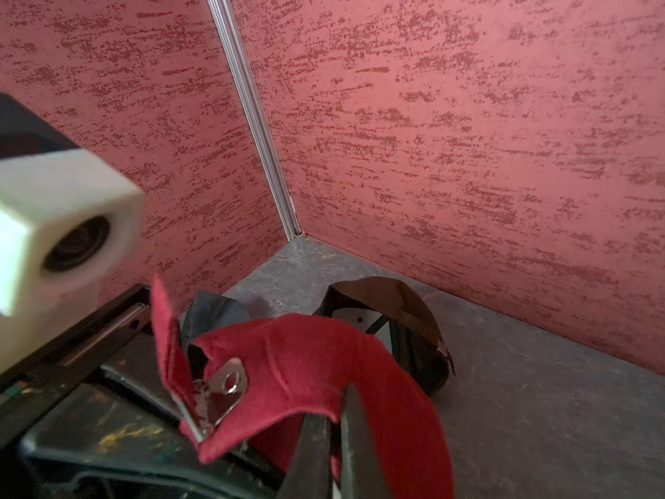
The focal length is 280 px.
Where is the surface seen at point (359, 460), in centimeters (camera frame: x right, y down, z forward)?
(0.7, 4.8, 7.0)

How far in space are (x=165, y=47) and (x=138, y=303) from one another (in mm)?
602

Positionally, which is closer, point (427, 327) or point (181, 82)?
point (427, 327)

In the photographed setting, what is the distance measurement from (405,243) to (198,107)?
1.720 feet

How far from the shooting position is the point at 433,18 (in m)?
0.34

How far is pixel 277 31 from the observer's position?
1.726 ft

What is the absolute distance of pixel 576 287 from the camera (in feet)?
1.29

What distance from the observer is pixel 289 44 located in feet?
1.71

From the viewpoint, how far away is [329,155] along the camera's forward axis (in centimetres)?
60.7

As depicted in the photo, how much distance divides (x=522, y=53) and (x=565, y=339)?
394 millimetres

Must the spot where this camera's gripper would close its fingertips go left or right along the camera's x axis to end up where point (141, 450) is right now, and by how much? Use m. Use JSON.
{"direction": "left", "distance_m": 0.069}

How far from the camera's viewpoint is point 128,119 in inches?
20.96

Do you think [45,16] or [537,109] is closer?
[537,109]

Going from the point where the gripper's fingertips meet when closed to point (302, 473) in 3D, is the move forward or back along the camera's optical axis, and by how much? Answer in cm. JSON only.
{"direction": "back", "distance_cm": 3.0}

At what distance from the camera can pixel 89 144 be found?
505 mm

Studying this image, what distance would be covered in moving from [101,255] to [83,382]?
5.2 centimetres

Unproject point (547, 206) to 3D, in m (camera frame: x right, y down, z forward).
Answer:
(0.285, -0.053, 0.364)

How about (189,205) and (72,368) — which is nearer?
(72,368)

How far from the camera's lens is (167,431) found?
3.92 inches

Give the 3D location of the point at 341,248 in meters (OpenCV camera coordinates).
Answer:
(0.025, -0.003, 0.776)

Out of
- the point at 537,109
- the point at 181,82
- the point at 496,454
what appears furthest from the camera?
the point at 181,82

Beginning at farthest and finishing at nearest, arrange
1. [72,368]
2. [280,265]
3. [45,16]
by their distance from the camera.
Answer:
1. [280,265]
2. [45,16]
3. [72,368]

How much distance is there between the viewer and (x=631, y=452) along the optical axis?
1.070 feet

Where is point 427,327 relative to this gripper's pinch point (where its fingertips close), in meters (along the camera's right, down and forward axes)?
(0.128, 0.053, 0.301)

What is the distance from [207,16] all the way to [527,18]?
23.26 inches

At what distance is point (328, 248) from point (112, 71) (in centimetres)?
54.8

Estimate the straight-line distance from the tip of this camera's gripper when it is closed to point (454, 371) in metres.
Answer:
0.41
